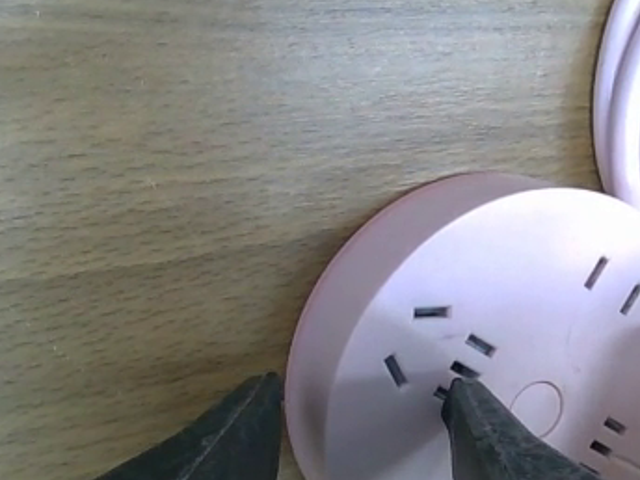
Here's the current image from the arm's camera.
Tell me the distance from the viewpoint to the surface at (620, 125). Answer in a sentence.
It's roughly 174 mm from the lens.
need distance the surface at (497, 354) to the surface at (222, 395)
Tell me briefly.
Best guess: 62 mm.
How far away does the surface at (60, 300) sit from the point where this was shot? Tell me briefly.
Close to 150 mm.
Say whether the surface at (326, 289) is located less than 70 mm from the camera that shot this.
No.
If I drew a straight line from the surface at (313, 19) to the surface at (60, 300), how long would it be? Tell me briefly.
Approximately 77 mm.
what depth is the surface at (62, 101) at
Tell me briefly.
144 mm from the camera.
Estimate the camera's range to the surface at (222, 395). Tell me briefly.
Roughly 163 mm.
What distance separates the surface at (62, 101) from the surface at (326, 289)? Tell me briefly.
Approximately 63 mm.
